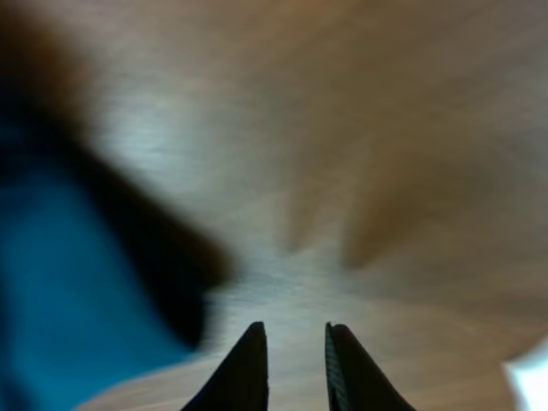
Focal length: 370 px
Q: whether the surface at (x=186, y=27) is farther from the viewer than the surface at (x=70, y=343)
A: No
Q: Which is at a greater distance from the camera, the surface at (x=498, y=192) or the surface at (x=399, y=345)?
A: surface at (x=399, y=345)
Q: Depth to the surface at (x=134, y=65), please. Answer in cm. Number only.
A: 9.2
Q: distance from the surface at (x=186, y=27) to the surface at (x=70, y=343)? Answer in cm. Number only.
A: 11.5
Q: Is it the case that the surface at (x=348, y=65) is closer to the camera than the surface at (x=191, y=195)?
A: Yes
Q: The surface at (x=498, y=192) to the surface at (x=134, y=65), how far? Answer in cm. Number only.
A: 9.3
